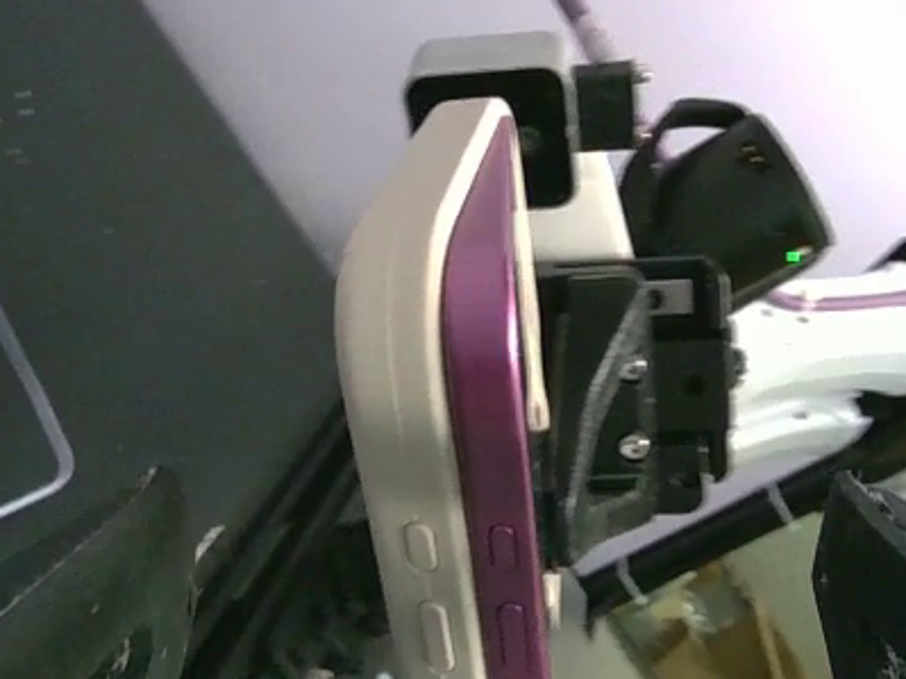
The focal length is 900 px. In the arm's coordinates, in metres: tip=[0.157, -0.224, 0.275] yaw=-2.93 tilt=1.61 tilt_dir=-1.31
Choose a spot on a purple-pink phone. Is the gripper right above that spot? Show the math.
Purple-pink phone: at (484, 350)
Spot straight below the gripper: (495, 537)
Offset right in the picture ≈ -0.016 m
Offset up in the picture ≈ 0.006 m
Picture right, in the arm's axes = (cos(yaw), sin(yaw)) = (cos(-2.93), sin(-2.93)) = (-0.978, -0.210)
Picture up, in the arm's axes = (-sin(yaw), cos(yaw)) = (0.210, -0.978)
Move = offset right × picture right + offset up × picture up = -0.016 × (-0.978, -0.210) + 0.006 × (0.210, -0.978) = (0.017, -0.003) m
Target = tip + move = (0.157, -0.224) + (0.017, -0.003) = (0.174, -0.227) m
Distance to move = √(0.017² + (-0.003)²) = 0.017 m
Lined up (within 0.02 m)? 0.017 < 0.02, so yes
